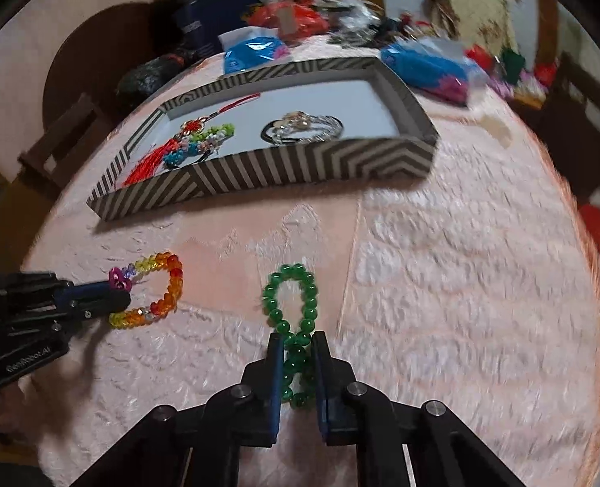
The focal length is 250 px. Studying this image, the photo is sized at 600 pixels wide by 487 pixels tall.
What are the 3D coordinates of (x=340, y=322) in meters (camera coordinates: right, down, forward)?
(0.021, 0.040, 0.126)

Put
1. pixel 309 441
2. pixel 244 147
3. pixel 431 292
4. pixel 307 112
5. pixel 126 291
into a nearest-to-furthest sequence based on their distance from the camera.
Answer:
1. pixel 309 441
2. pixel 431 292
3. pixel 126 291
4. pixel 244 147
5. pixel 307 112

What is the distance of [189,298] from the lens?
15.1cm

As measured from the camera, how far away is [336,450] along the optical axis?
0.089 metres

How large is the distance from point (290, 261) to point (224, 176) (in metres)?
0.087

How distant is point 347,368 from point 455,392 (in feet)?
0.208

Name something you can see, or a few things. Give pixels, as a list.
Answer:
- green bead bracelet (289, 296)

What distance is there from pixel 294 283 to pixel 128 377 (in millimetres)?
131

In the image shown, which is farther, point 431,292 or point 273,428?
point 431,292

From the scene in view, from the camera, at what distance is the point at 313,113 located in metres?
0.252

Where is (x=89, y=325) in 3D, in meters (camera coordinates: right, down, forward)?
(-0.182, 0.064, 0.155)

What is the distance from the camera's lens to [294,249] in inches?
6.18

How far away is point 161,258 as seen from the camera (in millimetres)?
174

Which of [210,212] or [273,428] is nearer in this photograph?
[273,428]

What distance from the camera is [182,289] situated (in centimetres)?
15.6

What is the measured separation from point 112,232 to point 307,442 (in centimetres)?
26.0

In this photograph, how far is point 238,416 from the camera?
0.061 meters

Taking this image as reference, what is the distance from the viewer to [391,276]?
0.135 m
